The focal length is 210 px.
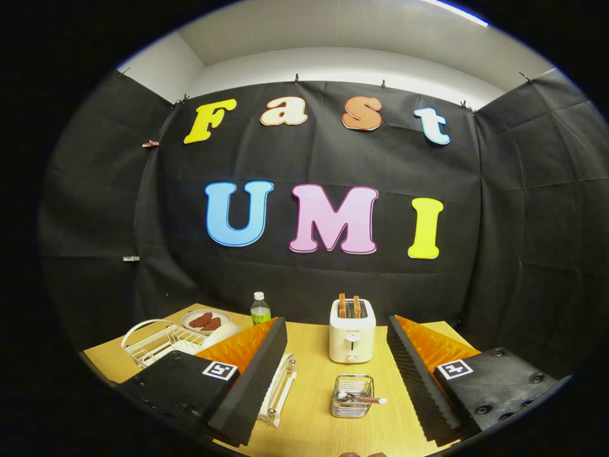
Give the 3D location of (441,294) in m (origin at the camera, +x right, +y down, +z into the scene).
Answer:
(0.623, 0.351, 0.763)

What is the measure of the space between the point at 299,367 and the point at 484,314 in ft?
2.930

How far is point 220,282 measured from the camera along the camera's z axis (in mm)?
860

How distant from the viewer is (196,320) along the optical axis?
0.654m

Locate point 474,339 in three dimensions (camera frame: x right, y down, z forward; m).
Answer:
(0.813, 0.643, 0.618)

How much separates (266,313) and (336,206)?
1.718 ft

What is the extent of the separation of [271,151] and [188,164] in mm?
456

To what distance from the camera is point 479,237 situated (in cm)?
77.6

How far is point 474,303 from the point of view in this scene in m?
0.714

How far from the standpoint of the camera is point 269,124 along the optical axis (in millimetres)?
884

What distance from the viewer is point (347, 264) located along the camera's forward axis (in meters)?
0.798

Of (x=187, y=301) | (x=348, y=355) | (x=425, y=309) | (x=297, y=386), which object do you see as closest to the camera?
(x=297, y=386)

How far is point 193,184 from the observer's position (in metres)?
0.894

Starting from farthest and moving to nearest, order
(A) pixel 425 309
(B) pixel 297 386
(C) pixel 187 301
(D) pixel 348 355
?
(C) pixel 187 301 → (A) pixel 425 309 → (D) pixel 348 355 → (B) pixel 297 386

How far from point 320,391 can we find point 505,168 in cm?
130.6

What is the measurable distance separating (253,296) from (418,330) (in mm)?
837

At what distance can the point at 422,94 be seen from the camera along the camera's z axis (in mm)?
859

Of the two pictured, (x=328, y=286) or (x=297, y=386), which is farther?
(x=328, y=286)

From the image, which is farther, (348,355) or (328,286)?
(328,286)

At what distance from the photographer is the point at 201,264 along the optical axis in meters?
0.873

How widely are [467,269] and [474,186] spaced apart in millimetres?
496

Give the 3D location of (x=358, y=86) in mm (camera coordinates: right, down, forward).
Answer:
(248, -929, 883)
